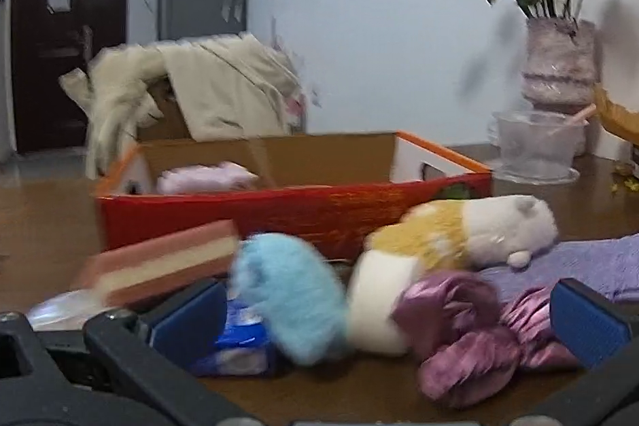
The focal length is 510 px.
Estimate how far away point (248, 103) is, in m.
1.214
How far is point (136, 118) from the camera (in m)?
1.103
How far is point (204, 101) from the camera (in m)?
1.178
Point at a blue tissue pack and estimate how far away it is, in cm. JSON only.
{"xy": [240, 344], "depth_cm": 24.9}
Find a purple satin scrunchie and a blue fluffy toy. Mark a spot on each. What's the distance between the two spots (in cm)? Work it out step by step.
Purple satin scrunchie: pixel (468, 344), depth ~ 23.7 cm
Blue fluffy toy: pixel (291, 297), depth ~ 25.9 cm
Offset across the image ~ 9.3 cm
Depth offset = 25.9 - 23.7 = 2.2 cm
Straight-line distance = sqrt(offset across the image**2 + depth offset**2) = sqrt(9.3**2 + 2.2**2) = 9.6 cm
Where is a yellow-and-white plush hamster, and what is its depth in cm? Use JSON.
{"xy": [474, 232], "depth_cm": 35.2}
